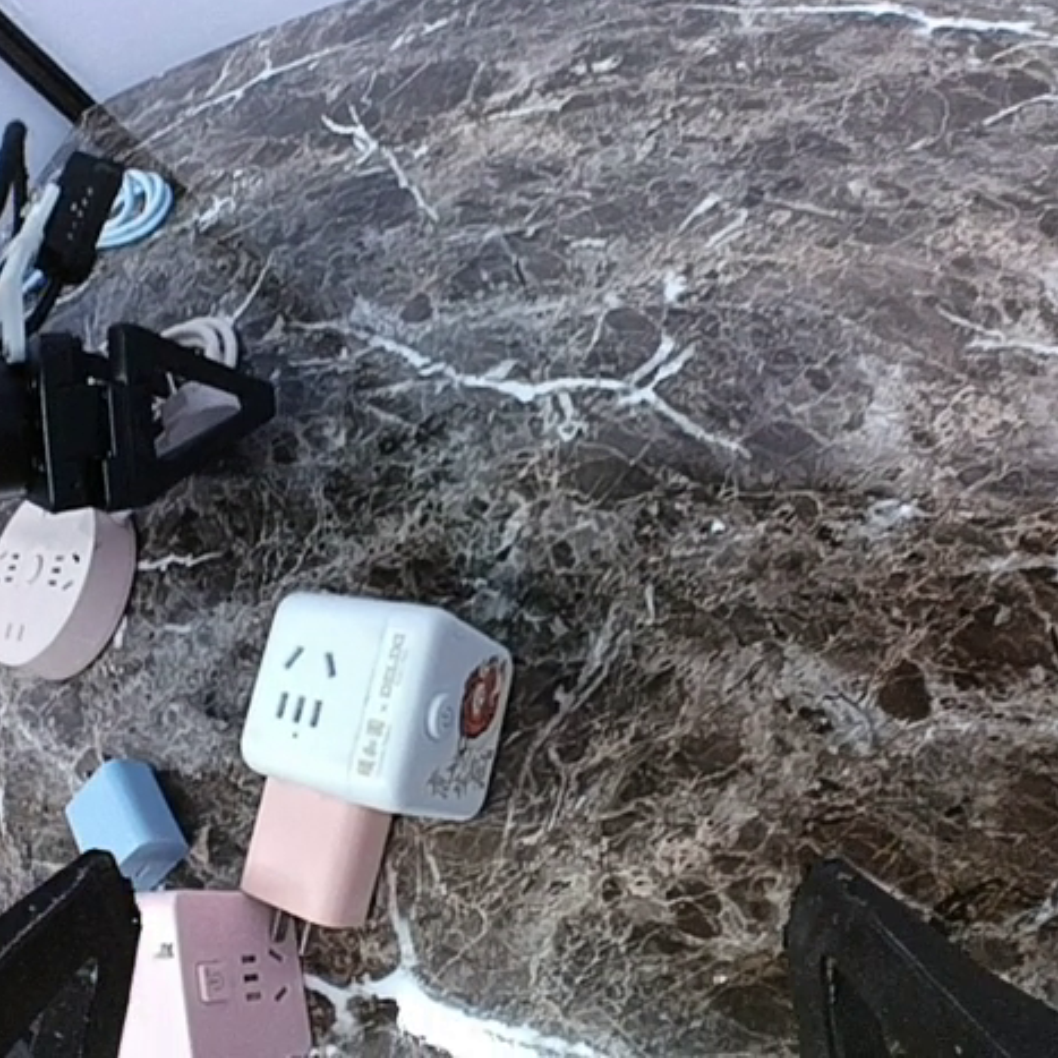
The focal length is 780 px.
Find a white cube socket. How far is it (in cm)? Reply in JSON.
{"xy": [379, 701], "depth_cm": 19.9}
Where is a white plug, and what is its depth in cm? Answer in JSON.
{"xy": [62, 569], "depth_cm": 33.5}
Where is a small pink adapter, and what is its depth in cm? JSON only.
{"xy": [218, 991], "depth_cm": 19.5}
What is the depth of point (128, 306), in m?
0.47
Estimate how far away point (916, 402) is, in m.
0.22
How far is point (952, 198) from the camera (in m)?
0.24
